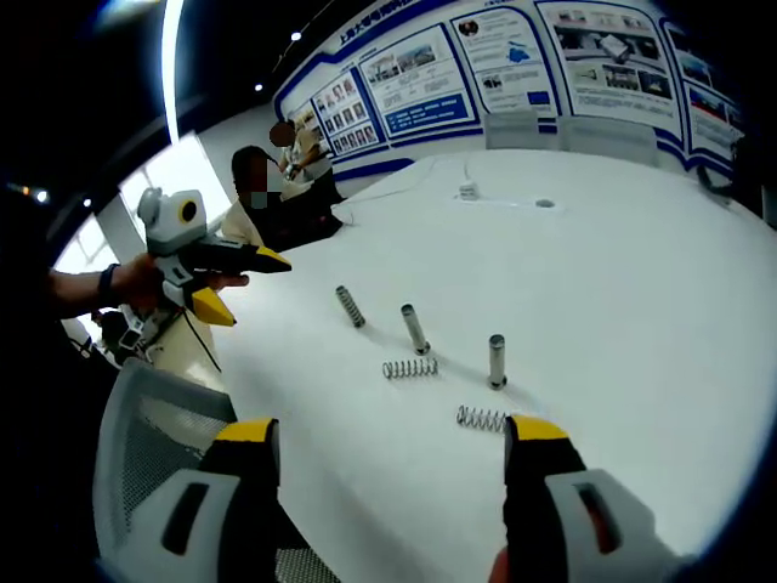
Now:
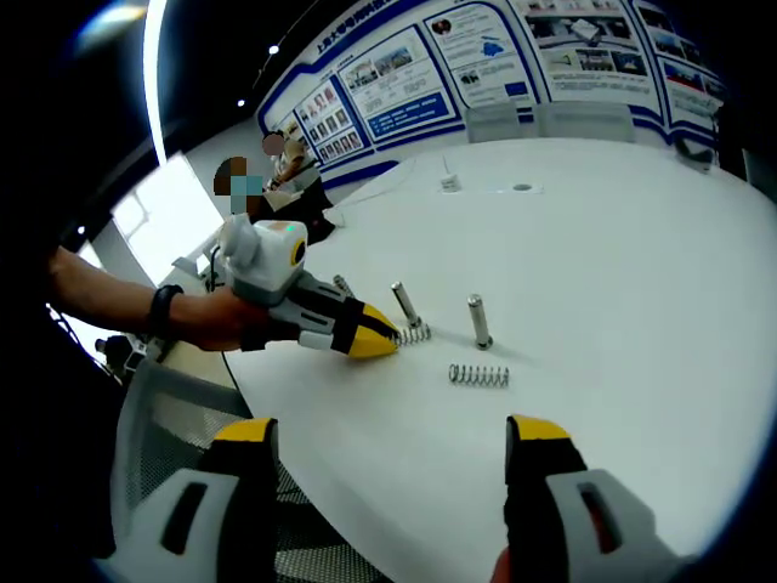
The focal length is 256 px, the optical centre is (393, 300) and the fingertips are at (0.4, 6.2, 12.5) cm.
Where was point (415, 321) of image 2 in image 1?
[423, 346]
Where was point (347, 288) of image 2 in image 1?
[351, 301]
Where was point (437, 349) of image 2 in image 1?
[445, 384]
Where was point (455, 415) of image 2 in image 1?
[460, 461]
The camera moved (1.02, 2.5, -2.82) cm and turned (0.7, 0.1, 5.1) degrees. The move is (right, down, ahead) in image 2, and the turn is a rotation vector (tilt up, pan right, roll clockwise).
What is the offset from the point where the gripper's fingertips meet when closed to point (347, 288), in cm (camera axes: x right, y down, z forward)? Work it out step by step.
In image 1: (351, 301)
Lens distortion: small
Corrected for the turn = (351, 301) rotated by (-0.7, -0.1, -5.1) degrees = (351, 308)
Disparity in y = 308 - 288 = 20 px
Pixels from centre = 308 - 300 = 8 px
Depth = (focal length × move down - pixels from centre × move ahead) / disparity = (256 × 2.5 - 8 × (-2.82)) / 20 = (640 - (-22.56)) / 20 = 662.56 / 20 = 33.1 cm
Right of the camera = (x - centre x) × depth / focal length = (347 - 393) × 33.1 / 256 = -5.9 cm
Down from the camera = (y - centre y) × depth / focal length = (288 - 300) × 33.1 / 256 = -1.6 cm
From the fingertips = (right, down, depth) - fingertips = (-5.9, -1.6, 33.1) - (0.4, 6.2, 12.5) = (-6.3, -7.8, 20.6) cm
Between the fingers? no
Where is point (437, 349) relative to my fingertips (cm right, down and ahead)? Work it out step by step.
In image 1: (445, 384)
Lens distortion: too large to triangulate
Depth ≈ 24.6 cm
Right of the camera ≈ 4.4 cm
Down from the camera ≈ 4.8 cm
From the fingertips = (right, down, depth) - fingertips = (4.4, 4.8, 24.6) - (0.4, 6.2, 12.5) = (4.0, -1.4, 12.1) cm
Between the fingers? no
